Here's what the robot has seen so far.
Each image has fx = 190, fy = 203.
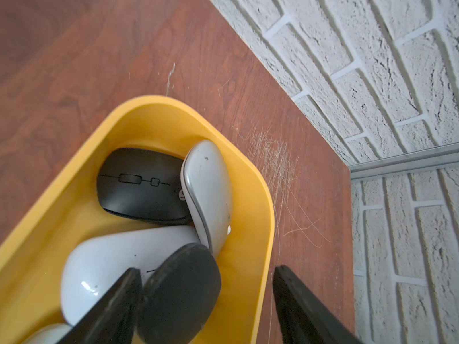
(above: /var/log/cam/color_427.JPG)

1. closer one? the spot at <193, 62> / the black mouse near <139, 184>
the black mouse near <139, 184>
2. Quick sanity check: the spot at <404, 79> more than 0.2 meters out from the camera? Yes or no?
yes
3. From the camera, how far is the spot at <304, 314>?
0.075 meters
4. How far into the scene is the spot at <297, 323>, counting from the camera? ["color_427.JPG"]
0.080 meters
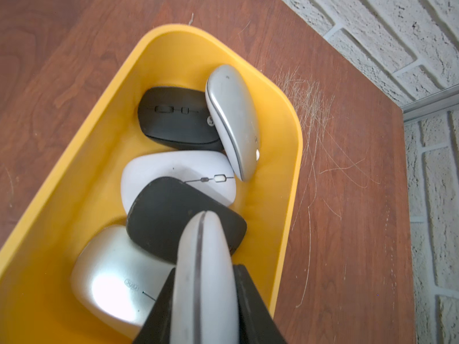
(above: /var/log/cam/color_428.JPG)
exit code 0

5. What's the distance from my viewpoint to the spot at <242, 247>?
0.193 meters
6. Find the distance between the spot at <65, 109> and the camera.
0.153 meters
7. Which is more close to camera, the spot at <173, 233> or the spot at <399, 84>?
the spot at <173, 233>
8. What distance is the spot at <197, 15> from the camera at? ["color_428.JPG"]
0.248 meters
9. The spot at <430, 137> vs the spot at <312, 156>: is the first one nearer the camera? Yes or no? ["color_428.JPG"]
no
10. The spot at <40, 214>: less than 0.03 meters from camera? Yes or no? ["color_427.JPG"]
no
